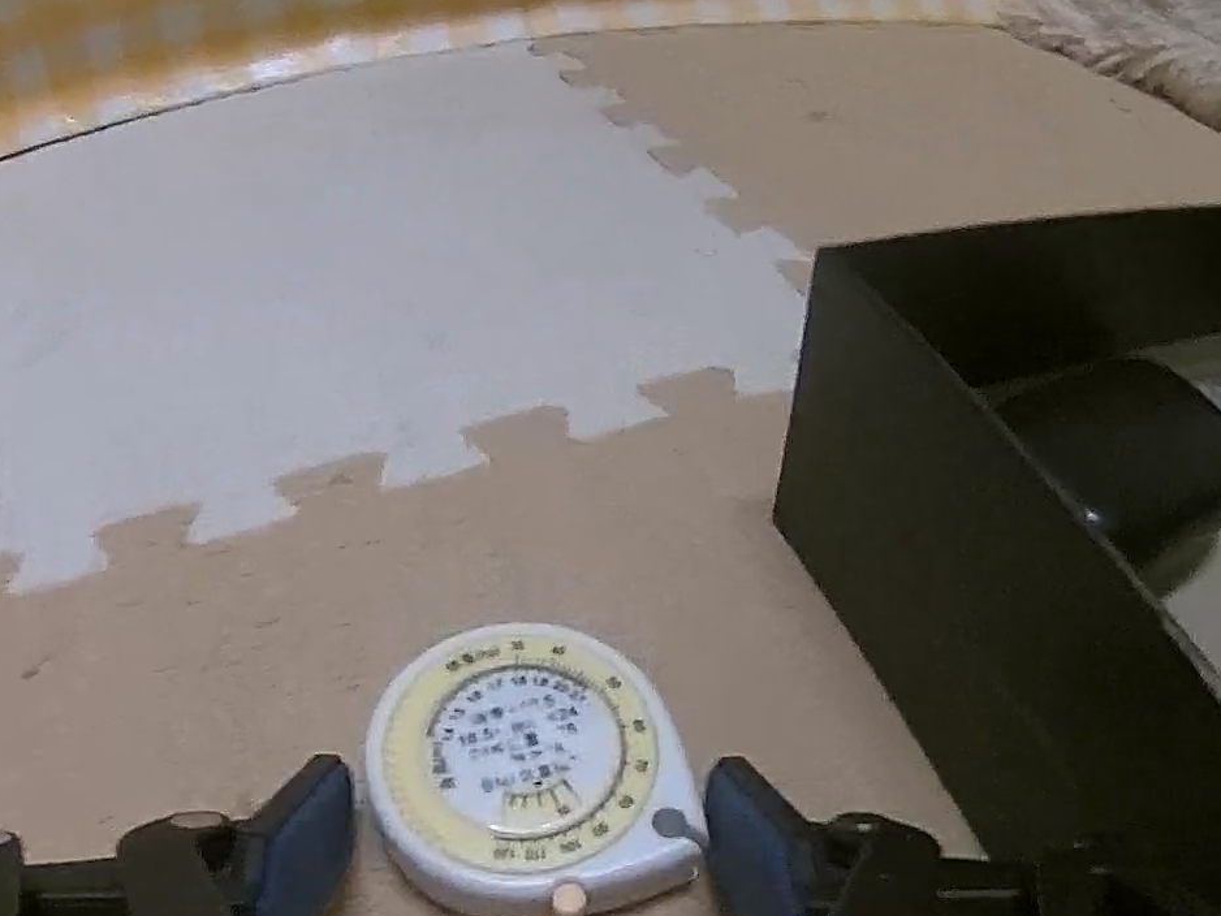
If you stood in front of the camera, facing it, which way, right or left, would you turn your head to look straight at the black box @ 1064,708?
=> left
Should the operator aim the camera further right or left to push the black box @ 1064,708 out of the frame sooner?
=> left
